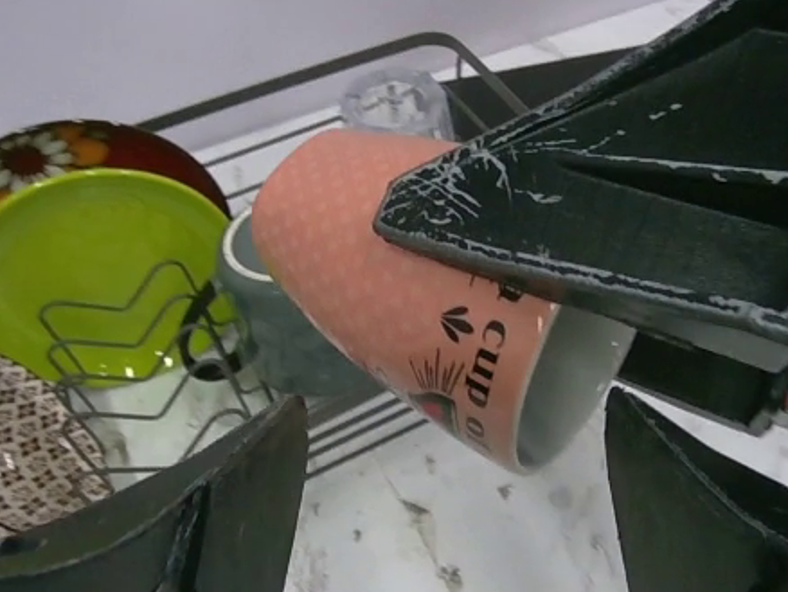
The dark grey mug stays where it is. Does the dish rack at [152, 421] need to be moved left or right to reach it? right
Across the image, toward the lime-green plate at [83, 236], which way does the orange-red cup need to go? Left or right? left
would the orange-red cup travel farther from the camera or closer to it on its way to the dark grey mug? farther
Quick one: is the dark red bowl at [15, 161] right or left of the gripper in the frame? left
